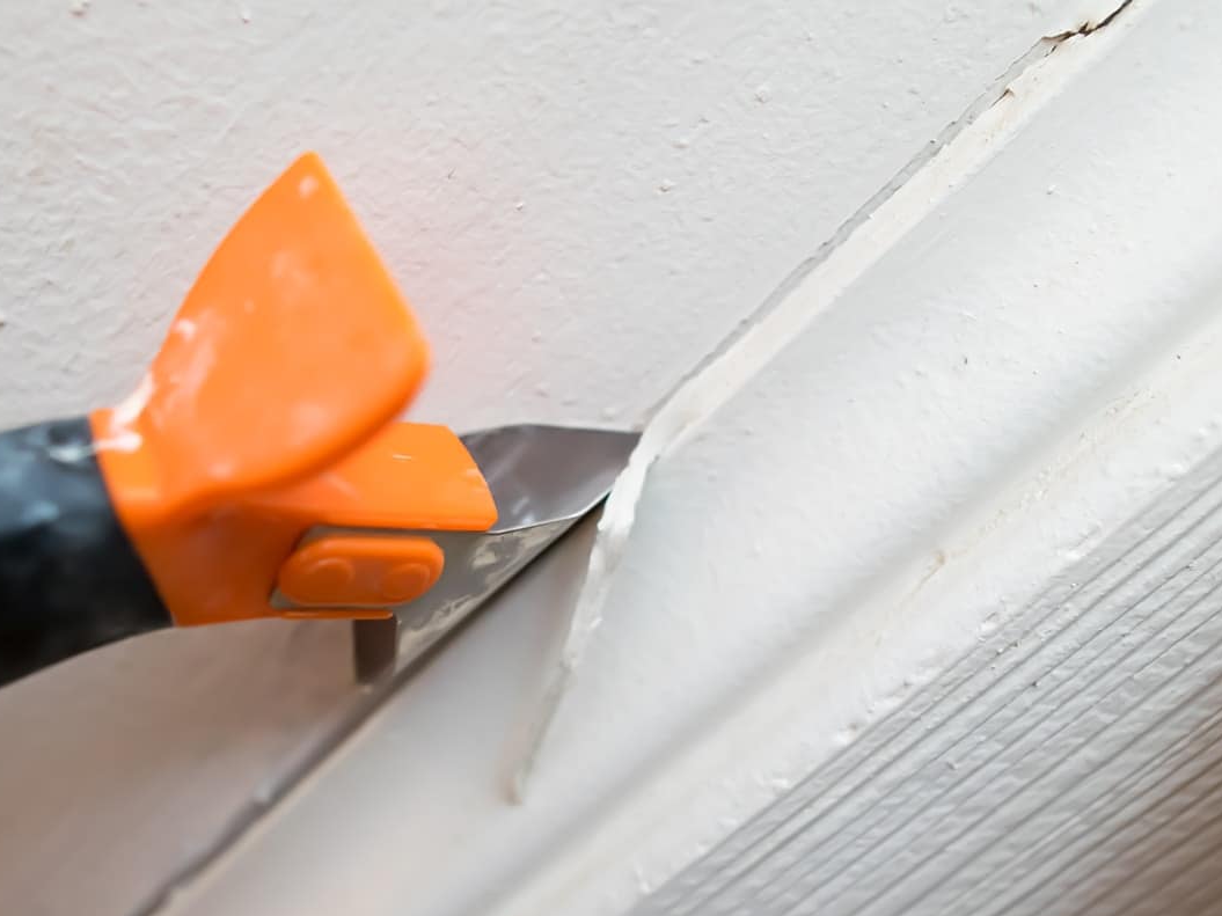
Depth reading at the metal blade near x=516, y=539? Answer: 159 millimetres
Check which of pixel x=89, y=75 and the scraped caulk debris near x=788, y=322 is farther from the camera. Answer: the scraped caulk debris near x=788, y=322
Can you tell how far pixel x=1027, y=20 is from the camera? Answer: 157 millimetres
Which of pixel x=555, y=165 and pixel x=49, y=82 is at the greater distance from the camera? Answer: pixel x=555, y=165
